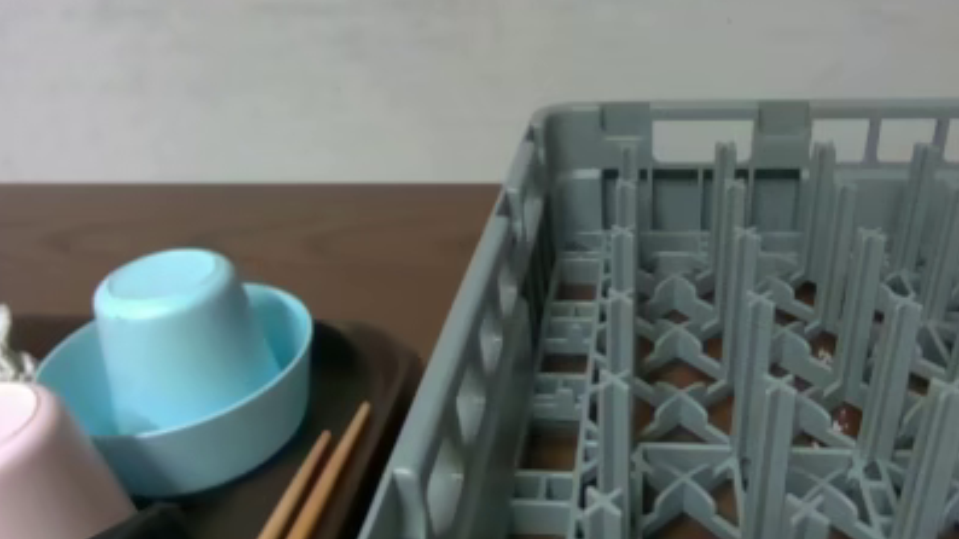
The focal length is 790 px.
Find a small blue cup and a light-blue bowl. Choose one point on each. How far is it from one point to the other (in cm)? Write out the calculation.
Small blue cup: at (182, 339), depth: about 31.4 cm
Light-blue bowl: at (177, 460), depth: about 32.7 cm
Offset across the image: about 5.2 cm
Depth offset = 32.7 - 31.4 = 1.3 cm
Total distance = sqrt(offset across the image^2 + depth offset^2) = sqrt(5.2^2 + 1.3^2) = 5.4 cm
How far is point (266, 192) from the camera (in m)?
0.618
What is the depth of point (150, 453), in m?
0.320
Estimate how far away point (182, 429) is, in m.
0.319
